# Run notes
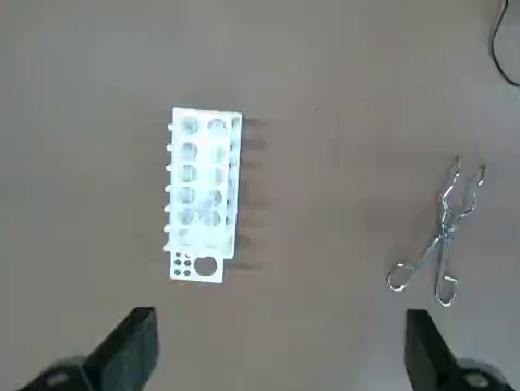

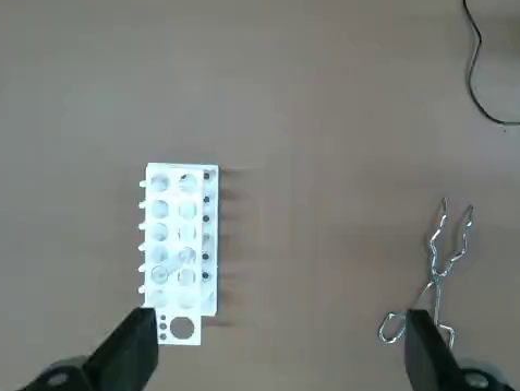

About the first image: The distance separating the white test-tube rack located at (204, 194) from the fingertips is 404 mm.
